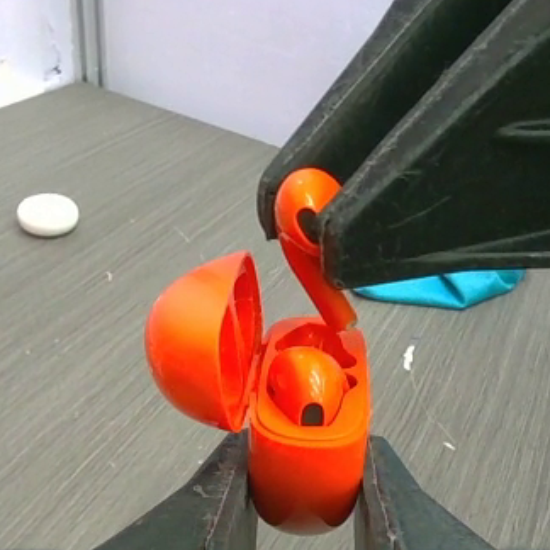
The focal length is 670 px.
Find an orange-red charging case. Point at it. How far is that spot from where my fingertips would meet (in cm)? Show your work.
Where the fingertips would meet: at (299, 446), depth ≈ 14.9 cm
Orange-red charging case: at (296, 381), depth ≈ 10.8 cm
Forward = object depth - fingertip depth = 10.8 - 14.9 = -4.1 cm
Right of the fingertips ≈ 0.0 cm
Down from the fingertips ≈ -1.5 cm
Total distance = sqrt(forward^2 + right^2 + down^2) = sqrt((-4.1)^2 + 0.0^2 + (-1.5)^2) = 4.4 cm
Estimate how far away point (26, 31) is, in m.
0.780
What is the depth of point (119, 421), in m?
0.417
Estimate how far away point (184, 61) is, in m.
0.824
